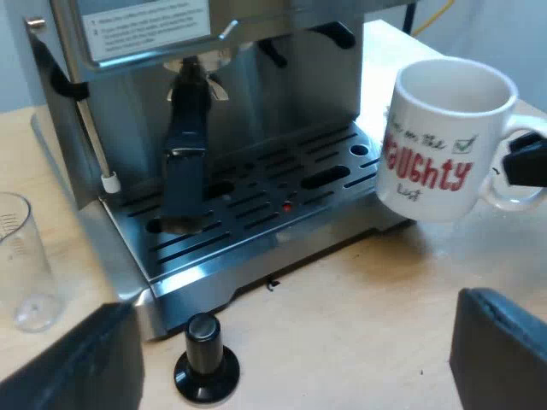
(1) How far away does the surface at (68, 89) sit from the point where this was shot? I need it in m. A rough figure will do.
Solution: About 0.37 m
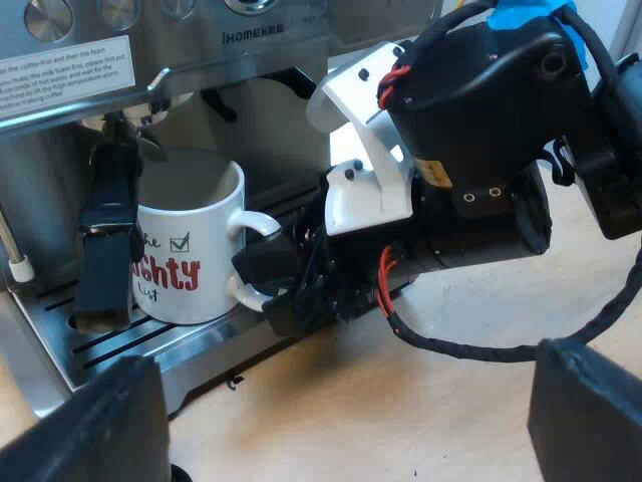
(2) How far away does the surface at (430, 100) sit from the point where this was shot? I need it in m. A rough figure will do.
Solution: About 0.24 m
